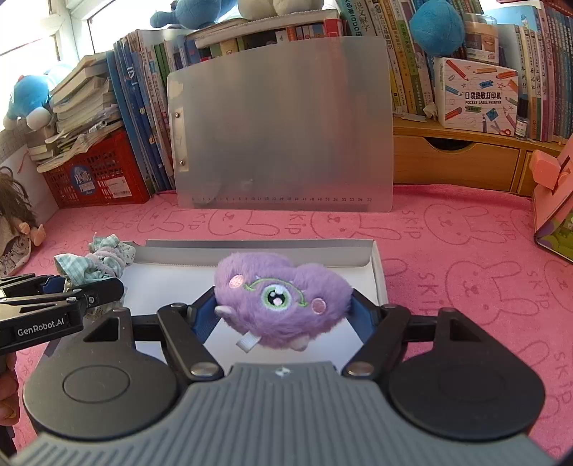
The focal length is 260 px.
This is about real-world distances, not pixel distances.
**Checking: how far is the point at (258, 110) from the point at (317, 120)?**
Around 78 millimeters

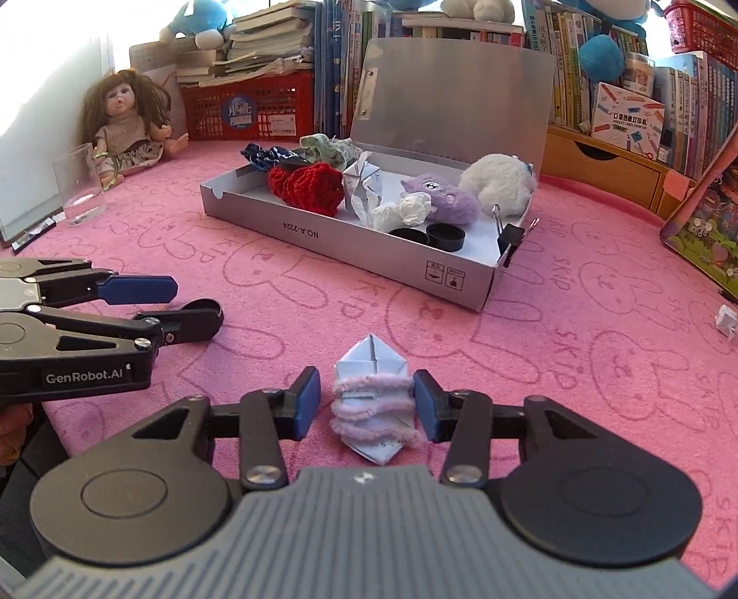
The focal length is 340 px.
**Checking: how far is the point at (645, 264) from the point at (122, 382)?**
Around 446 millimeters

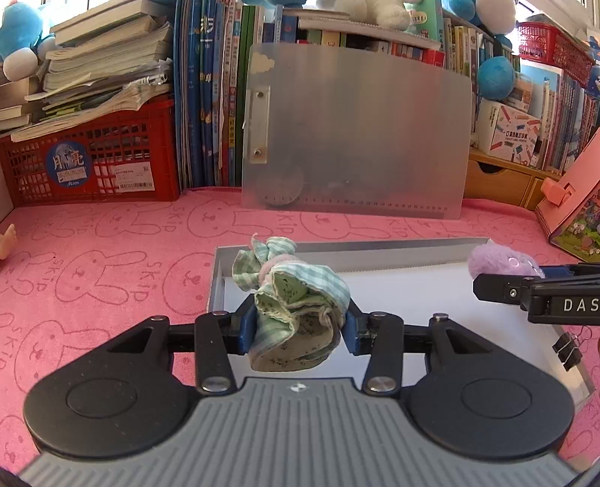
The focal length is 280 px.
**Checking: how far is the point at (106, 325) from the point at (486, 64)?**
Around 589 millimeters

